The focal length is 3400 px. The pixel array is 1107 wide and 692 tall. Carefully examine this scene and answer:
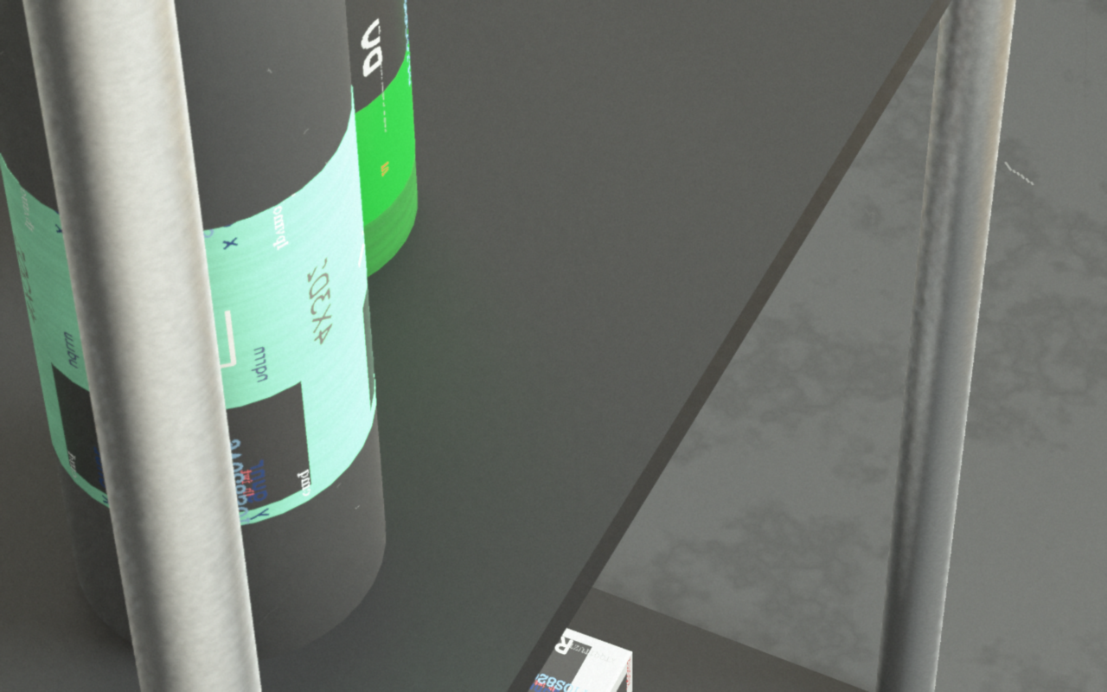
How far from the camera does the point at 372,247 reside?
2.284 feet

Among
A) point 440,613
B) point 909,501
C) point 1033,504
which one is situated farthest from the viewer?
point 1033,504

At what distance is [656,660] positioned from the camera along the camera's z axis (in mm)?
1012

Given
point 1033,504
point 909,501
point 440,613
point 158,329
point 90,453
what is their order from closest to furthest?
point 158,329 → point 90,453 → point 440,613 → point 909,501 → point 1033,504

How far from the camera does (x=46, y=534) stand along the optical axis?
0.656 meters

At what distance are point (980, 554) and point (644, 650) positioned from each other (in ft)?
0.374

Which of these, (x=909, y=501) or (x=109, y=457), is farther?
(x=909, y=501)

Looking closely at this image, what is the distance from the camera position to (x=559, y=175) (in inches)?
28.36

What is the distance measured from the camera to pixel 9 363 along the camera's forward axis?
68.6 centimetres

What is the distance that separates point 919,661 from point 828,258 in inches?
8.09

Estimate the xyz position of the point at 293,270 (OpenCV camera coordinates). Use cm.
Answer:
(-4.3, -1.3, 56.6)

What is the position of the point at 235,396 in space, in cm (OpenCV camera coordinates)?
(-5.4, 0.9, 58.0)

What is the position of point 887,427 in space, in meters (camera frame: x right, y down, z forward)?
(0.107, 0.026, 1.087)

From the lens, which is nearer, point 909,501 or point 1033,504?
point 909,501

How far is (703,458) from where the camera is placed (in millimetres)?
1079

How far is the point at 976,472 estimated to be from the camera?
1073 millimetres

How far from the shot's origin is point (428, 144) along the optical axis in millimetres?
727

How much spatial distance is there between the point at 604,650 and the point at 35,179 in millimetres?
383

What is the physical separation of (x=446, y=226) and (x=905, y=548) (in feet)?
0.877

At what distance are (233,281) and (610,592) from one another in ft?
1.625

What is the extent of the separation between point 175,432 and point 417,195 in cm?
28.4

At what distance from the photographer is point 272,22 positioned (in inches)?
20.98

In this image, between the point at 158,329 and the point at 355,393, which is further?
the point at 355,393
